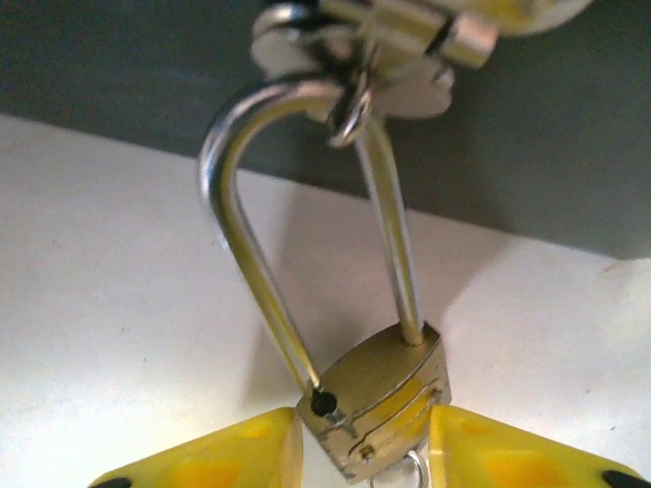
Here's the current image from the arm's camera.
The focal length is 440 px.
fingertips—the padlock at (385,384) distance?
1.1 cm

how far up or down should you move the gripper, in its own frame, to line up on the box clasp at (379,67)?
7.1 cm up

